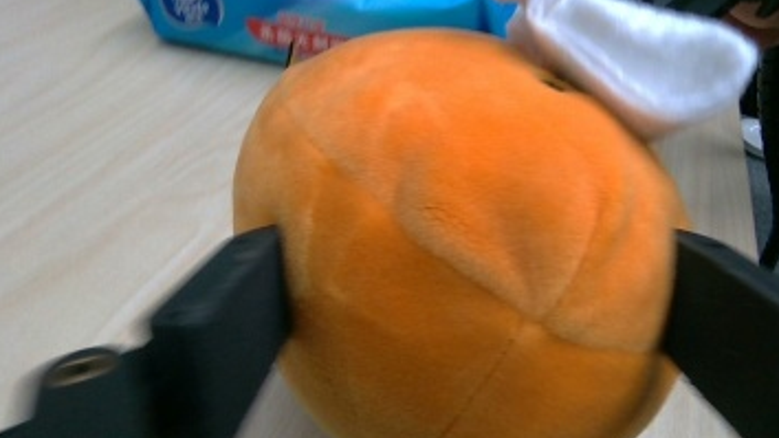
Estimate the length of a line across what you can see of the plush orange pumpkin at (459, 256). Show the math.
True size ≈ 6.5 cm
Edge pixels: (287, 256), (672, 256)
Apparent size = 672 − 287 = 385 px
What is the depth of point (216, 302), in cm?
6.2
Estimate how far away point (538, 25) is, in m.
0.088
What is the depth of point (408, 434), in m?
0.077
